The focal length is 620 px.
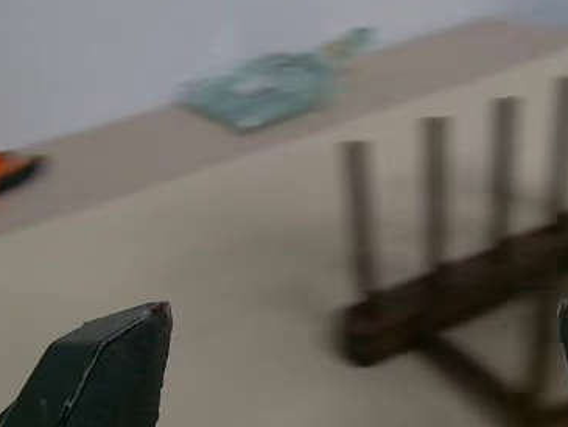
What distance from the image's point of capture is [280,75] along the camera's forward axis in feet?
1.98

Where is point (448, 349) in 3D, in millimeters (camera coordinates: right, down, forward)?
(67, 55, 243)

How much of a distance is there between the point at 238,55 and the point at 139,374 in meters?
0.60

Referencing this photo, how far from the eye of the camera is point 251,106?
22.21 inches

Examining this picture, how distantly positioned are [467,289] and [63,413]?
0.23 meters

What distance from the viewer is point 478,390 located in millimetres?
226

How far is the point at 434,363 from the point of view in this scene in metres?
0.25

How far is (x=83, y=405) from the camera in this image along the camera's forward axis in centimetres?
6.9

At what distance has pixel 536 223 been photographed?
1.108ft

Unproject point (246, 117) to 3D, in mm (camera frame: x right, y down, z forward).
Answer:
(-32, -82, 550)

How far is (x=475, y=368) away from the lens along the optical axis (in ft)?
0.76

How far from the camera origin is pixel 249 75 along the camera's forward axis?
0.62 m

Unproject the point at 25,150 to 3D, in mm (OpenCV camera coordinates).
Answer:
(-232, -56, 571)

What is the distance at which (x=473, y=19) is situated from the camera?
2.671ft
